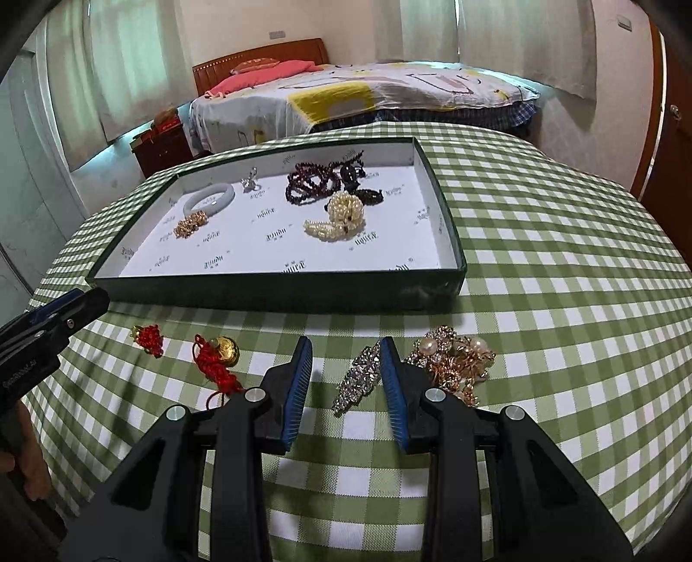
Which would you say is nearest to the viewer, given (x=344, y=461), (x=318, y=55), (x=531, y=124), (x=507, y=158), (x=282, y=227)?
(x=344, y=461)

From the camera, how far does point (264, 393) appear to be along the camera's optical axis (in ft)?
0.25

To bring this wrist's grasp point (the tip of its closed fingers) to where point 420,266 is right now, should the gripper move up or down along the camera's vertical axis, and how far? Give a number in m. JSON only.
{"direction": "up", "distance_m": 0.045}

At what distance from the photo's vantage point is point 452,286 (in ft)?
0.44

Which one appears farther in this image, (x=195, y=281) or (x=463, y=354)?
(x=195, y=281)

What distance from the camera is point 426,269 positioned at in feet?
0.42

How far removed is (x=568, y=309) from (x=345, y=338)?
155 mm

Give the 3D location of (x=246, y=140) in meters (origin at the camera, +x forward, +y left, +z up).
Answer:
(0.775, 0.339, 0.469)

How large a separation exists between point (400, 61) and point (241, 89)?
1.21 m

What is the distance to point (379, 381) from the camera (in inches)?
5.07

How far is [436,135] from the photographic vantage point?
1.359ft

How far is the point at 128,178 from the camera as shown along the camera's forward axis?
1.71 meters

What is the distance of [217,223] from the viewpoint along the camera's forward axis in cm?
25.0

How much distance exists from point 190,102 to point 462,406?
2612mm

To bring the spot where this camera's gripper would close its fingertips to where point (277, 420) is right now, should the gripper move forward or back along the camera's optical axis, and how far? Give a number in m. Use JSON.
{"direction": "back", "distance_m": 0.060}

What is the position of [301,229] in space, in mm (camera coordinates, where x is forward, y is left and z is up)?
(221, 38, 42)

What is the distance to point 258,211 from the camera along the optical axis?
0.25m

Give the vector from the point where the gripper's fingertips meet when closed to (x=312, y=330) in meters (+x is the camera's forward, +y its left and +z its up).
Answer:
(0.025, 0.021, 0.006)

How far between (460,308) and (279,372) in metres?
0.11

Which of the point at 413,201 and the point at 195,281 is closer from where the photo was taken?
the point at 195,281

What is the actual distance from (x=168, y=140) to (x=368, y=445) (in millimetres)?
2310

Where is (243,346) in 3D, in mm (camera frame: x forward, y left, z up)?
(151, 63, -41)

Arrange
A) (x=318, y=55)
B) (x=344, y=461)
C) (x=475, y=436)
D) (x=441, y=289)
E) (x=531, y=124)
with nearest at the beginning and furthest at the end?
(x=475, y=436) < (x=344, y=461) < (x=441, y=289) < (x=531, y=124) < (x=318, y=55)

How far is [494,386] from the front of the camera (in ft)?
0.38

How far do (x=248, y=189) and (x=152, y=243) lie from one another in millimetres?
135

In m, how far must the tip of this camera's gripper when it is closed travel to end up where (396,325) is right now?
0.04
